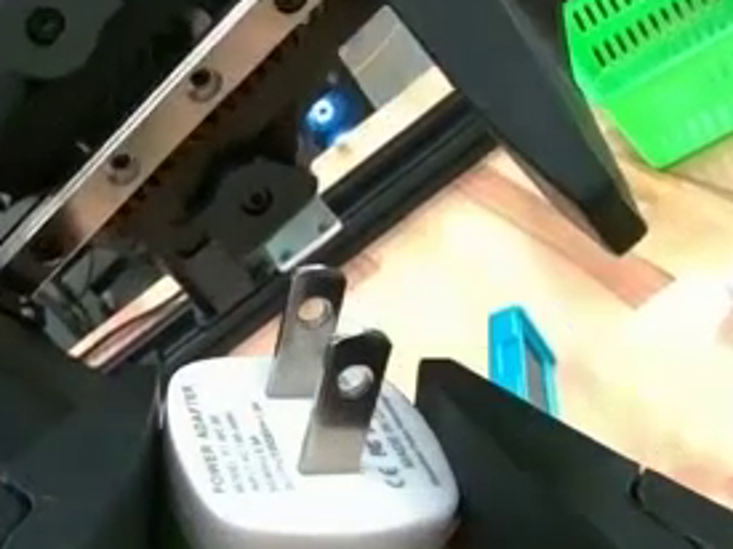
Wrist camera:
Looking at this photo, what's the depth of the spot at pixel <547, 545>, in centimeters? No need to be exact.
7cm.
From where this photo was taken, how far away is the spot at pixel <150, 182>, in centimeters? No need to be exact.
15cm.
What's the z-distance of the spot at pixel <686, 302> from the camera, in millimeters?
385mm.
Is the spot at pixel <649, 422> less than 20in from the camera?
Yes.
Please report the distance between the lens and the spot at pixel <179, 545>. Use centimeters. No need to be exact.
9cm.
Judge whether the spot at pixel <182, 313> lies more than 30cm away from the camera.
Yes.
